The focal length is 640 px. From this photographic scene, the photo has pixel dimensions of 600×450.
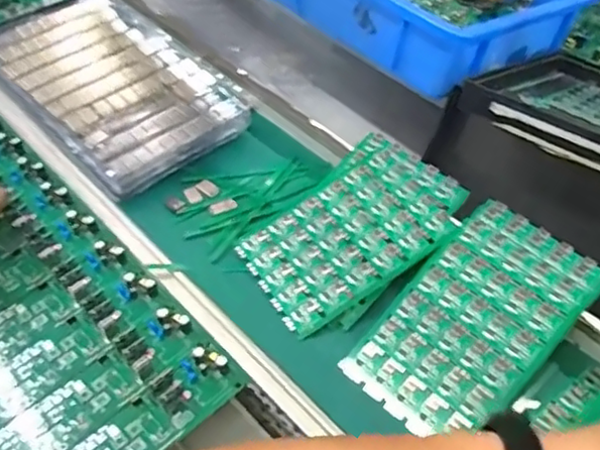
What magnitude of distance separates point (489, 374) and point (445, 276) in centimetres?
8.3

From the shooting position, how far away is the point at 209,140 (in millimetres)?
636

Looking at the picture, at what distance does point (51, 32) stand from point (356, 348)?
1.628 feet

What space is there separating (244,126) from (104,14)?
22.8 centimetres

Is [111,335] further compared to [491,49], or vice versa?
[491,49]

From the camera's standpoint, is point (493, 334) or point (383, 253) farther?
point (383, 253)

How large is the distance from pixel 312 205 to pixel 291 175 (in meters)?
0.075

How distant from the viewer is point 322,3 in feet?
2.216

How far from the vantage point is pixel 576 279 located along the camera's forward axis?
0.491 metres

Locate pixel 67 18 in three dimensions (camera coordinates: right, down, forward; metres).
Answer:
(-0.269, -0.238, 0.734)

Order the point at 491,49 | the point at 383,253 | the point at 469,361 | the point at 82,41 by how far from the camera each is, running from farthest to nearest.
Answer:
1. the point at 82,41
2. the point at 491,49
3. the point at 383,253
4. the point at 469,361

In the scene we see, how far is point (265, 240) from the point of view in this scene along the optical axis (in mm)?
562

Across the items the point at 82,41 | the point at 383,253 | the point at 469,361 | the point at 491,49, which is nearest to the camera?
the point at 469,361

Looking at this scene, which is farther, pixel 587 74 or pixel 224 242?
pixel 587 74

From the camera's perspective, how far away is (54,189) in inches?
24.21

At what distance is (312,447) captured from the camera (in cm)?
31.5

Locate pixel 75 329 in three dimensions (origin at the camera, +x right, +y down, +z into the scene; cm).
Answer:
(-18.5, 8.6, 52.8)

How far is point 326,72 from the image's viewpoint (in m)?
0.913

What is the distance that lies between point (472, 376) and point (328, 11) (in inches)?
15.94

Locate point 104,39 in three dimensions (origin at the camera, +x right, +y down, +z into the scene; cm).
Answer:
(-21.4, -20.2, 69.5)

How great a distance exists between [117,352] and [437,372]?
0.251m

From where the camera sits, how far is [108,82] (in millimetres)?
653

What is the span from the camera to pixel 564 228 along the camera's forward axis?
0.569 metres
